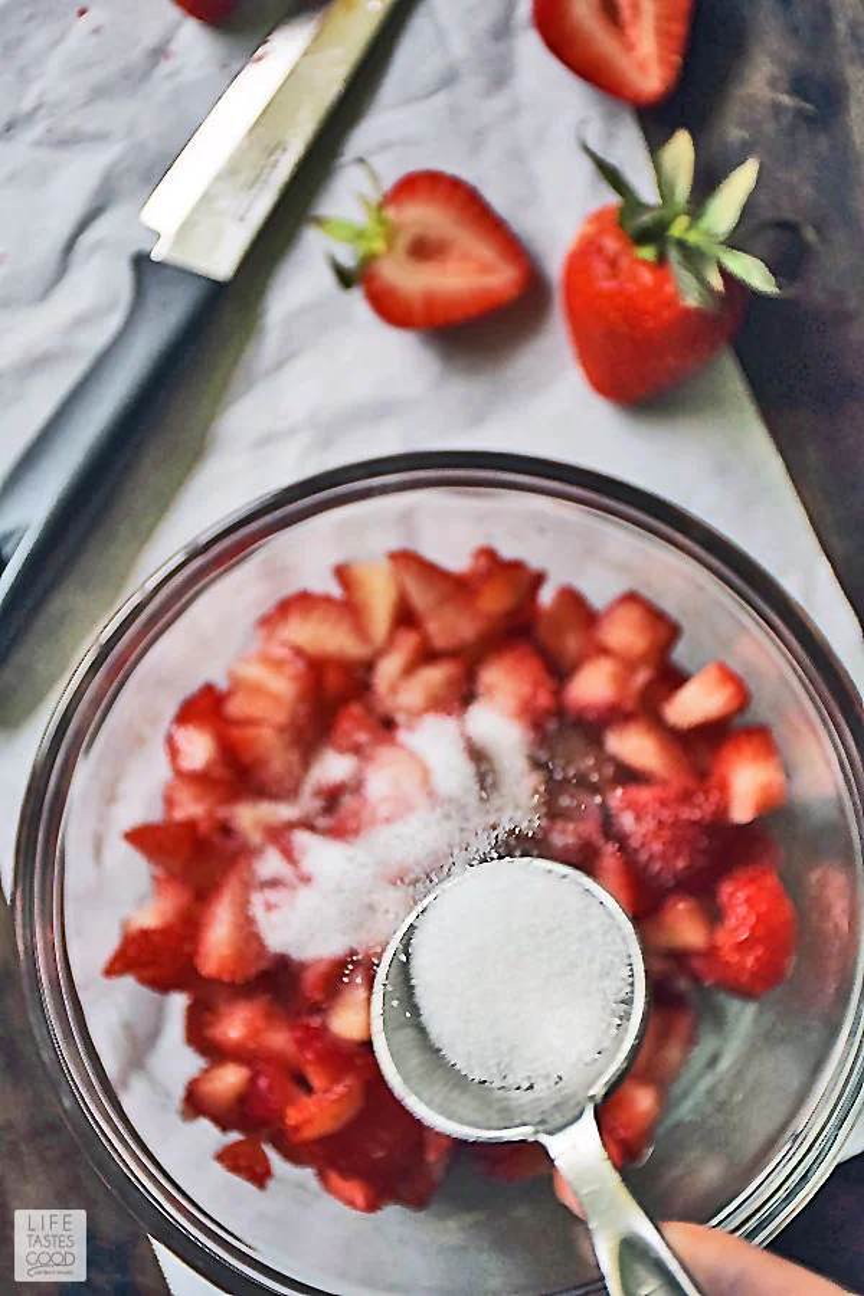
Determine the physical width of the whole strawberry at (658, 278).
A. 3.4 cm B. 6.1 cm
A. 3.4 cm
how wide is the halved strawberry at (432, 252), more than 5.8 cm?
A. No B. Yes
A. No
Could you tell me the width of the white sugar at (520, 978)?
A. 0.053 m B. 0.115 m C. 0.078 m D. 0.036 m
D. 0.036 m
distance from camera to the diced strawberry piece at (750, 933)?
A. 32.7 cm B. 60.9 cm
A. 32.7 cm
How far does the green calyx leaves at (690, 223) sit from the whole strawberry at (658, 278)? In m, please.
0.011 m
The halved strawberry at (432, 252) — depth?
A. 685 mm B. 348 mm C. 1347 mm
B. 348 mm
